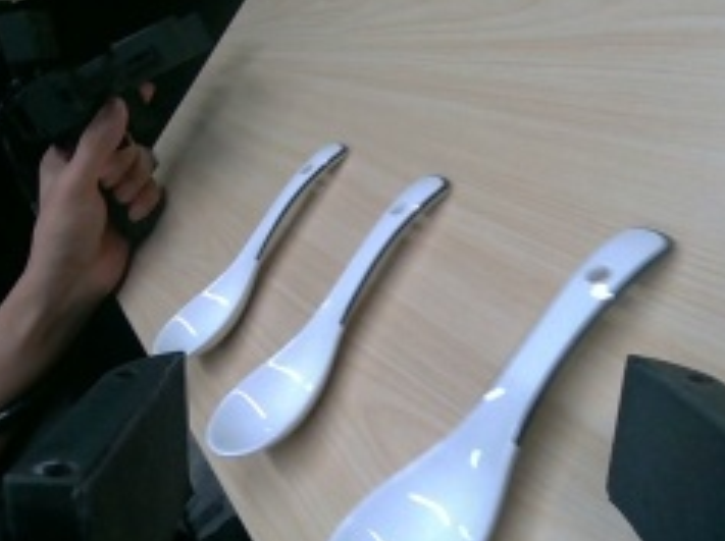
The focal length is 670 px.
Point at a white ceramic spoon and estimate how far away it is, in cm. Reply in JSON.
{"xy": [203, 322], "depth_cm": 32.0}
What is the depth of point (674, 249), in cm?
17.6
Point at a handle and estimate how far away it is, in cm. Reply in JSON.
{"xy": [634, 246], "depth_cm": 17.8}
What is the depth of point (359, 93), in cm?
33.6
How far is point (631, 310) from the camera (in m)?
0.178
